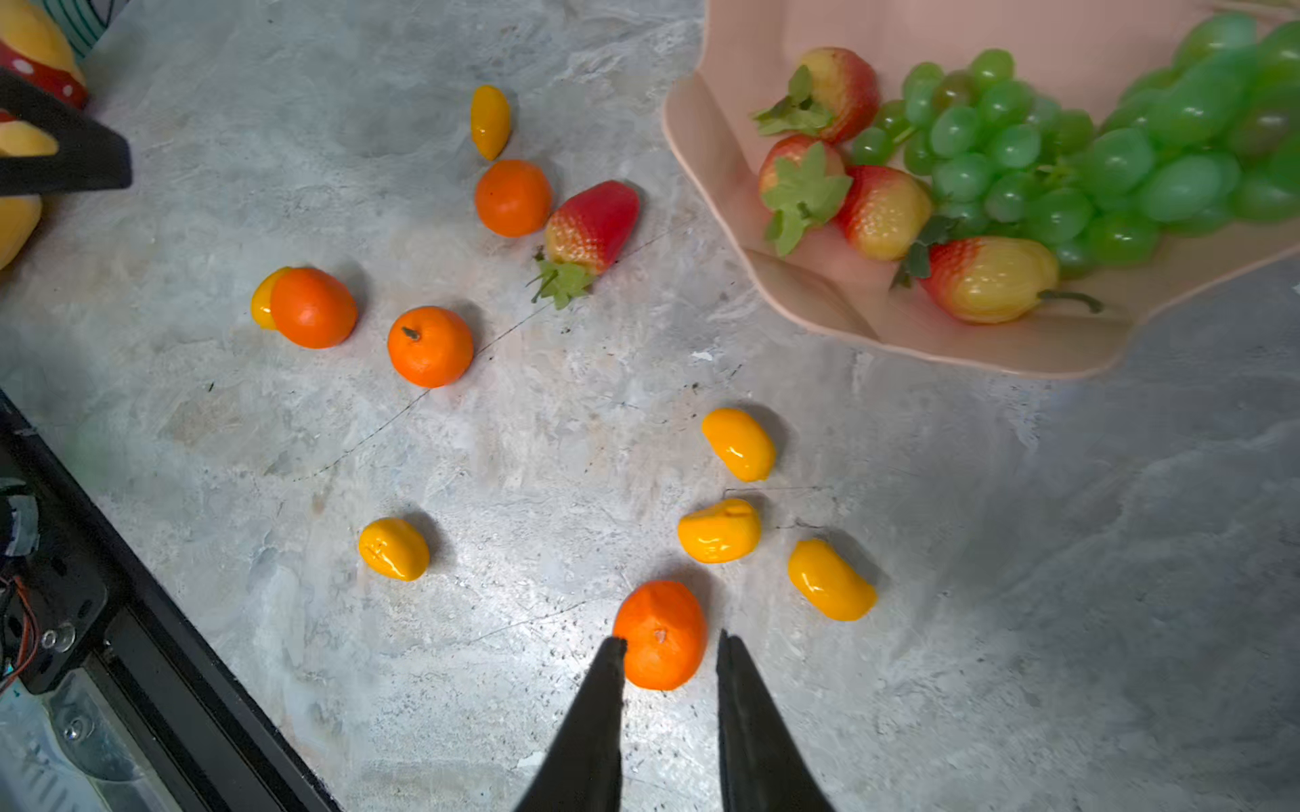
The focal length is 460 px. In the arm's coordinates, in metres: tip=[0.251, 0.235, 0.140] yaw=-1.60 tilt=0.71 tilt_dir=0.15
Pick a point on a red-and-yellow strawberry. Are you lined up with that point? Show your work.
Red-and-yellow strawberry: pixel (887, 210)
Going straight down, the gripper lands at: (705, 578)
Error right in the picture ≈ 0.087 m
Error up in the picture ≈ 0.155 m
Picture right, in the arm's axes = (cos(yaw), sin(yaw)) = (cos(-1.60), sin(-1.60)) = (-0.029, -1.000)
Picture up, in the arm's axes = (-sin(yaw), cos(yaw)) = (1.000, -0.029)
Move = error right × picture right + error up × picture up = 0.087 × (-0.029, -1.000) + 0.155 × (1.000, -0.029) = (0.152, -0.091) m
Goal = tip + move = (0.251, 0.235) + (0.152, -0.091) = (0.403, 0.144) m
Length of the move = √(0.152² + (-0.091)²) = 0.177 m
Lined up (within 0.02 m)? 0.177 ≥ 0.02, so no
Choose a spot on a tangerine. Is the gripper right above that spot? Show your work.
Tangerine: pixel (661, 624)
Going straight down, the gripper lands at: (705, 578)
Error right in the picture ≈ -0.018 m
Error up in the picture ≈ -0.015 m
Picture right, in the arm's axes = (cos(yaw), sin(yaw)) = (cos(-1.60), sin(-1.60)) = (-0.029, -1.000)
Picture up, in the arm's axes = (-sin(yaw), cos(yaw)) = (1.000, -0.029)
Move = error right × picture right + error up × picture up = -0.018 × (-0.029, -1.000) + (-0.015) × (1.000, -0.029) = (-0.014, 0.018) m
Goal = tip + move = (0.251, 0.235) + (-0.014, 0.018) = (0.237, 0.253) m
Length of the move = √((-0.014)² + 0.018²) = 0.023 m
Lined up (within 0.02 m)? 0.023 ≥ 0.02, so no
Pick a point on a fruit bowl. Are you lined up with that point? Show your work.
Fruit bowl: pixel (1080, 46)
Going straight down, the gripper lands at: (705, 578)
Error right in the picture ≈ 0.188 m
Error up in the picture ≈ 0.239 m
Picture right, in the arm's axes = (cos(yaw), sin(yaw)) = (cos(-1.60), sin(-1.60)) = (-0.029, -1.000)
Picture up, in the arm's axes = (-sin(yaw), cos(yaw)) = (1.000, -0.029)
Move = error right × picture right + error up × picture up = 0.188 × (-0.029, -1.000) + 0.239 × (1.000, -0.029) = (0.234, -0.195) m
Goal = tip + move = (0.251, 0.235) + (0.234, -0.195) = (0.485, 0.040) m
Length of the move = √(0.234² + (-0.195)²) = 0.305 m
Lined up (within 0.02 m)? 0.305 ≥ 0.02, so no
